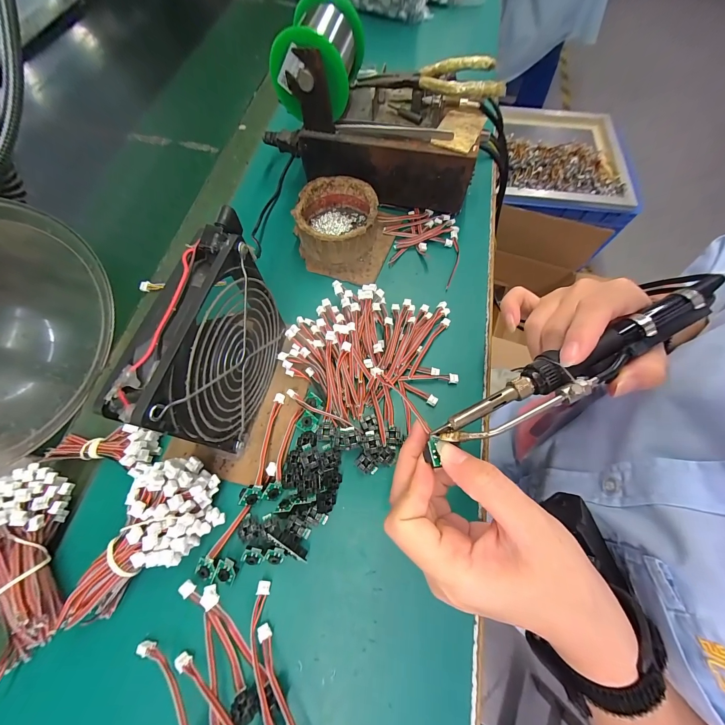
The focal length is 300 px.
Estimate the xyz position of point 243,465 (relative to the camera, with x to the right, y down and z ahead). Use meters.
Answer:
(-0.096, 0.083, 0.245)

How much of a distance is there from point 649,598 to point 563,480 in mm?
83

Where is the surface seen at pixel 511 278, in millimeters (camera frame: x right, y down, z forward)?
(512, -289, 1047)

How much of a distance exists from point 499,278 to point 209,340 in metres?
1.08

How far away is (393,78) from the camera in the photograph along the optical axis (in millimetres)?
284

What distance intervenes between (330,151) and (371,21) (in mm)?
453

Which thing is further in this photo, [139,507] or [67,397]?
[67,397]

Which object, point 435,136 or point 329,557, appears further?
point 435,136

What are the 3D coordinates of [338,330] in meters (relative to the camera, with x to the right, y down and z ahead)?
(-0.022, -0.029, 0.275)

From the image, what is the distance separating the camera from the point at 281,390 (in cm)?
27.1

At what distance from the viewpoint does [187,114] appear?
899 mm

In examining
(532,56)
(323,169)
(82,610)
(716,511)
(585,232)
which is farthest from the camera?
(532,56)

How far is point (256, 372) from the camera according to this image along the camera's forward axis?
239mm

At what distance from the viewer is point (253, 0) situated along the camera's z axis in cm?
61.9

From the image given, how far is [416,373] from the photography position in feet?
0.91

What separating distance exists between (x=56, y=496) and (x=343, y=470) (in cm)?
20.8

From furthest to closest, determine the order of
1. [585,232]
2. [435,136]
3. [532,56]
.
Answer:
[532,56], [585,232], [435,136]

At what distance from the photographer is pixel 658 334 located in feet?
0.59

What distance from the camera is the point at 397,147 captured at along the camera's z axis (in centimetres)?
29.8

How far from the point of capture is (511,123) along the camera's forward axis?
999 mm

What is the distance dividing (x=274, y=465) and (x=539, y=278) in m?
1.10

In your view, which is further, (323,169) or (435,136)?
(323,169)

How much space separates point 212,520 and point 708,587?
11.14 inches
